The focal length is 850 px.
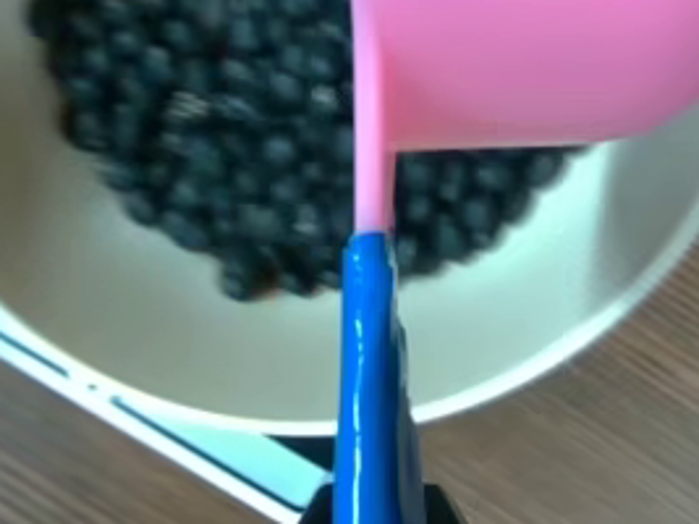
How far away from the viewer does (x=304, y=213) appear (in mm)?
194

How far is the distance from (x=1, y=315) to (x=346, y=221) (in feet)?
0.244

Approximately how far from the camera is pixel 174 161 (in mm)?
198

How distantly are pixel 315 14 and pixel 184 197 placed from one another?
0.171 feet

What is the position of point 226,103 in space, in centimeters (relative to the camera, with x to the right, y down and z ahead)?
(-2.8, -3.7, 19.6)

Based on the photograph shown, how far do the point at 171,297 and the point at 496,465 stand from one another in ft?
0.400

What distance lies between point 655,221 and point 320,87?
3.20 inches

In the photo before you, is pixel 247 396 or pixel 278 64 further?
pixel 278 64

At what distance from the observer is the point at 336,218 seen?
194mm

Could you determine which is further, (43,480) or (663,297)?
(43,480)

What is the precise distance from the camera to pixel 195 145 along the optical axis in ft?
0.635

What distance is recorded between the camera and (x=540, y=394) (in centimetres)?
25.7

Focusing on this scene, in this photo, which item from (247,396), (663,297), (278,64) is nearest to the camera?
(247,396)

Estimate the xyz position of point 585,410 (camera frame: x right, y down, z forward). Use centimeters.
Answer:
(7.1, 4.4, 25.6)

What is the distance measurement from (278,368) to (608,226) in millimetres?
74

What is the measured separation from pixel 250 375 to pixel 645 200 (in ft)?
0.281

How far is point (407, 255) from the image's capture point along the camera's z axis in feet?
0.653

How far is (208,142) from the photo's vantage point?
0.633 feet

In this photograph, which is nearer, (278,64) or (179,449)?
(278,64)

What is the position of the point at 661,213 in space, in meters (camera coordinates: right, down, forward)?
(0.058, -0.009, 0.154)

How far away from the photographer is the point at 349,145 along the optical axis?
0.194 meters

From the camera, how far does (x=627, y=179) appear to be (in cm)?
17.5

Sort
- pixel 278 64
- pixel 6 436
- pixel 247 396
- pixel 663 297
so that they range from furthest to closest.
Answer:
pixel 6 436 > pixel 663 297 > pixel 278 64 > pixel 247 396
